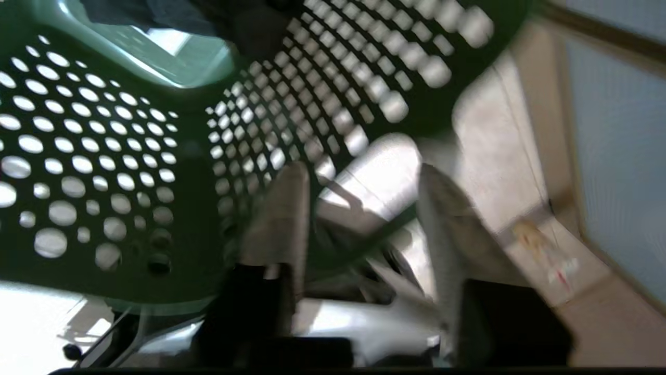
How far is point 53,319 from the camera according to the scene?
0.633 metres

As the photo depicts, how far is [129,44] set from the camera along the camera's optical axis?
404mm

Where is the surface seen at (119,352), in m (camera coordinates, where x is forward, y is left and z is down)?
(0.483, 0.305, 0.238)

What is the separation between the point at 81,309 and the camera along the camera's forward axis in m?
0.635

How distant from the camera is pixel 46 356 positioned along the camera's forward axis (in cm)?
68.3

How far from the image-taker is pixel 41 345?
0.664 metres

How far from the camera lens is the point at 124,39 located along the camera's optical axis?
0.399 m

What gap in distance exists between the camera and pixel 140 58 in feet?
1.368

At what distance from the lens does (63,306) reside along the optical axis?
2.039 feet

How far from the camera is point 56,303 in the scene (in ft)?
2.017
